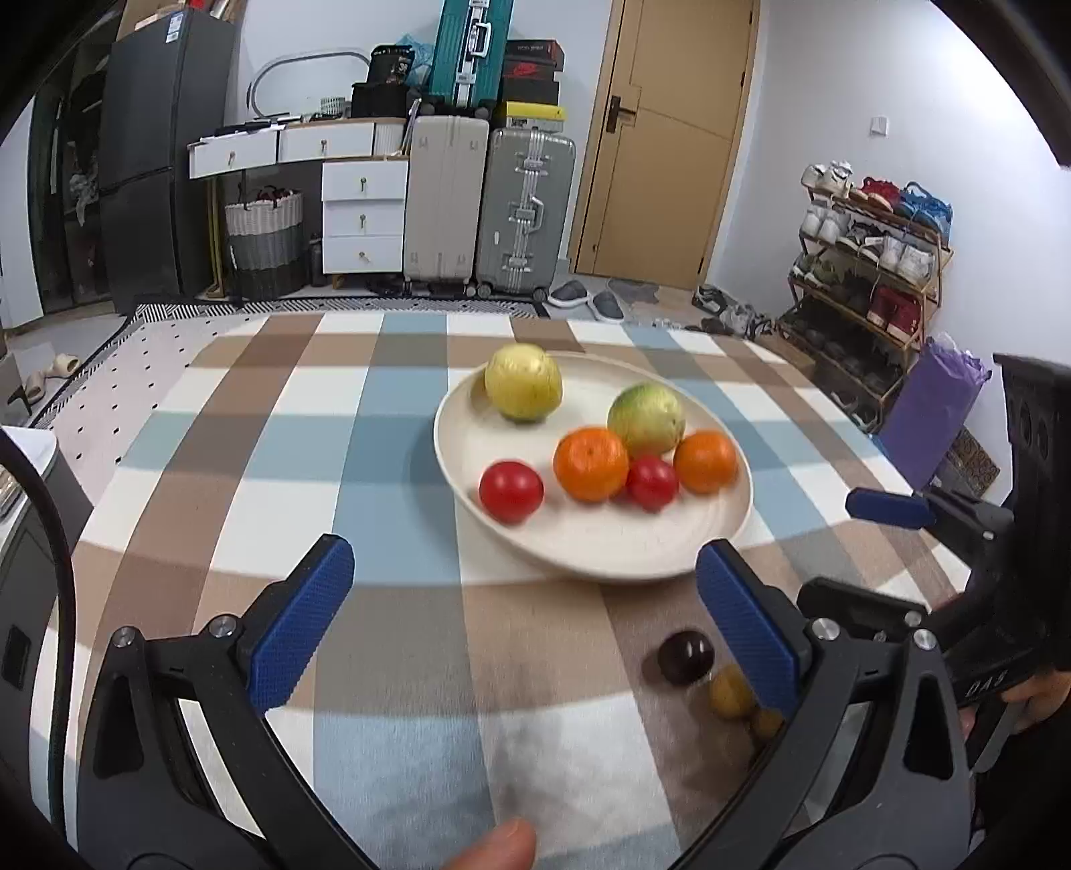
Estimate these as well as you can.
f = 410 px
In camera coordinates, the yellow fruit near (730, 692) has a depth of 12.6 cm.
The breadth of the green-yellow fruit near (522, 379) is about 5.0 cm.
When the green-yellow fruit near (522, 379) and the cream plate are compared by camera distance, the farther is the green-yellow fruit.
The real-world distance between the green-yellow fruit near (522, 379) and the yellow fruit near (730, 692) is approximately 20.7 cm.
